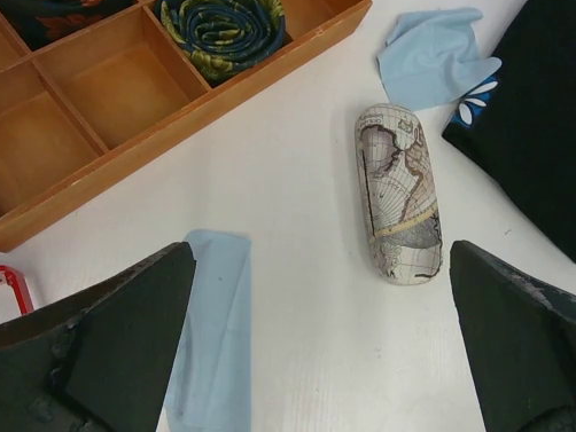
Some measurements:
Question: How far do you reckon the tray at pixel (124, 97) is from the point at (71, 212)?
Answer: 9.6 centimeters

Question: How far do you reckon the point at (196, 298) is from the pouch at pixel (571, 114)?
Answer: 41.7 centimeters

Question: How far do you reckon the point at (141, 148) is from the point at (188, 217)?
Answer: 6.4 centimeters

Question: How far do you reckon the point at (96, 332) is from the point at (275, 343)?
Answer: 26.9 centimeters

